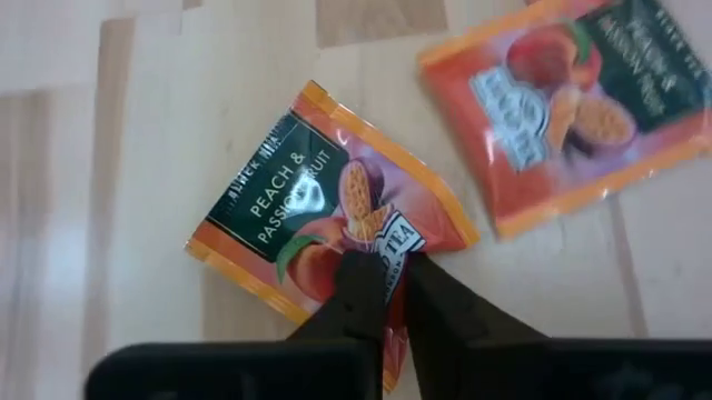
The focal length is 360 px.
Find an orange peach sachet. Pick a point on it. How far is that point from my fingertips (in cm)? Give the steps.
Where the fingertips would meet: pixel (392, 263), depth ≈ 10.9 cm
Orange peach sachet: pixel (323, 206), depth ≈ 9.9 cm
Ahead = object depth - fingertip depth = 9.9 - 10.9 = -1.0 cm
Right of the fingertips ≈ -2.0 cm
Down from the fingertips ≈ -1.7 cm
Total distance = sqrt(ahead^2 + right^2 + down^2) = sqrt((-1.0)^2 + (-2.0)^2 + (-1.7)^2) = 2.8 cm
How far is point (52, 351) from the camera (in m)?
0.116
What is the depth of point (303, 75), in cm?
12.1
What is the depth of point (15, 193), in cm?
12.7
